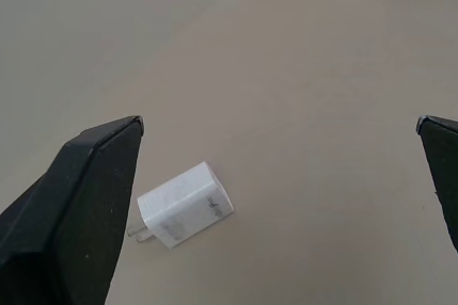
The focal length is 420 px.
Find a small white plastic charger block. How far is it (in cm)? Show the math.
Position in the image: (192, 199)
Edges: (146, 227), (221, 184)
Size in pixels = √((221 - 146)² + (227 - 184)²) = 86 px
Real size ≈ 4.6 cm
Depth = focal length · real size / size in pixels = 420 · 4.6 / 86 = 22.5 cm
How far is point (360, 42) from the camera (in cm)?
31.2
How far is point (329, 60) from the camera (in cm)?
31.0
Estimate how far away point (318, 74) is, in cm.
30.4
